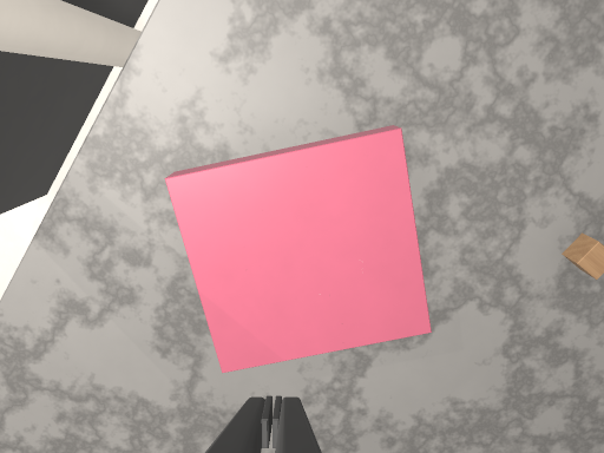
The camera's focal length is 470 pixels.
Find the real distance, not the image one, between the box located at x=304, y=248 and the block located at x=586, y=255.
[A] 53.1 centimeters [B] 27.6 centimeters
B
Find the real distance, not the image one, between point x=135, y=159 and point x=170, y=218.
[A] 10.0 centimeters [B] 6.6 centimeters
B
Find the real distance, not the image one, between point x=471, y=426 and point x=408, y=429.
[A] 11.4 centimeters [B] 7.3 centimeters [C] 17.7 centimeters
B
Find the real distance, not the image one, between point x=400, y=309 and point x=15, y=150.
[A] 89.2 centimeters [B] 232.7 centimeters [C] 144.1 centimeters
A
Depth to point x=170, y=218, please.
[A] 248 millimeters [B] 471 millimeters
B
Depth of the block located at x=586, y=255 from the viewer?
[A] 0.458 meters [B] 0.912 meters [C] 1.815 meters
A
